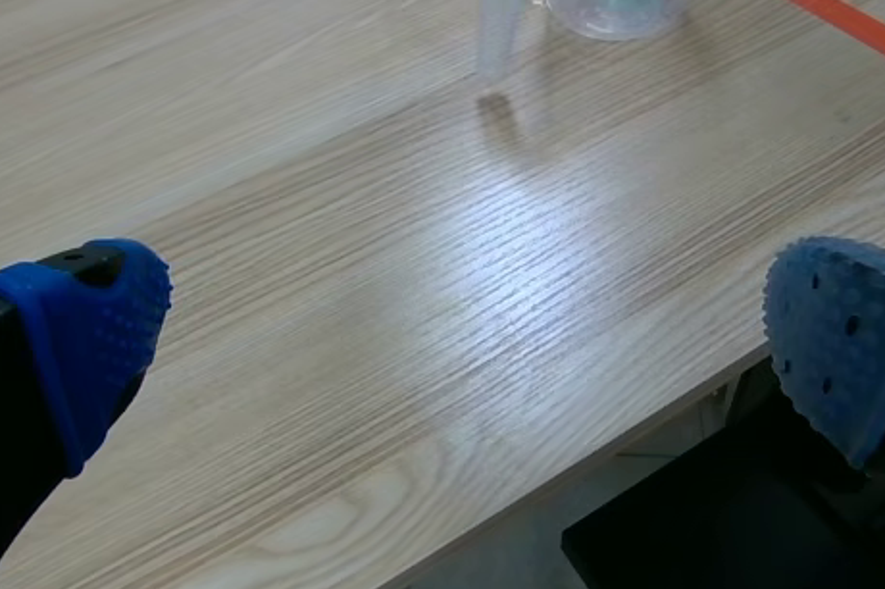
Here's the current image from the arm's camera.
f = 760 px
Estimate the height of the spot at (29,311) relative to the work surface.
197 millimetres
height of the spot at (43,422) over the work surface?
185 millimetres
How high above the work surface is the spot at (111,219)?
0 millimetres
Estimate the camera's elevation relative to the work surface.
260 millimetres
